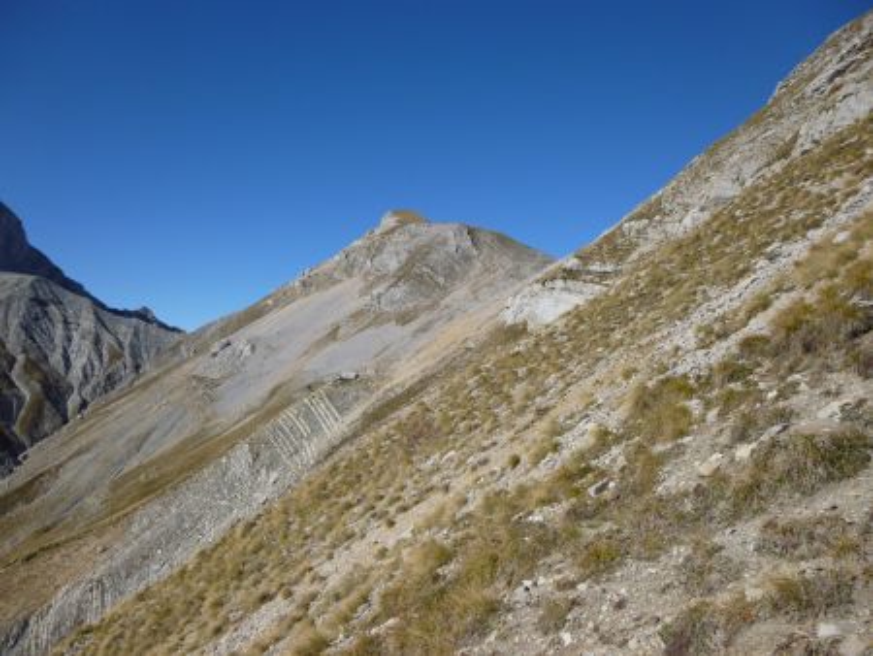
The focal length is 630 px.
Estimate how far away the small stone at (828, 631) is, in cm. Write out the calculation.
Endpoints: (815, 630), (841, 630)
Actual span ≈ 31.9 cm
Apparent span = 841 - 815 = 26 px
Distance = focal length * actual span / apparent span = 630 * 31.9 / 26 = 773.0 cm
